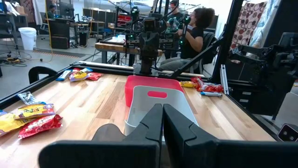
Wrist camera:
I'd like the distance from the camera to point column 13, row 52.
152.4in, roughly.
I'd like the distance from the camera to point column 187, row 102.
14.9in, roughly.
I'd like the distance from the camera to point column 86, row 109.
17.2in, roughly.
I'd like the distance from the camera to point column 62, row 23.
186.6in, roughly.
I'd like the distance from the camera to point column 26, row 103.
16.4in, roughly.
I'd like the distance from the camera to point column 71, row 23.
189.9in, roughly.
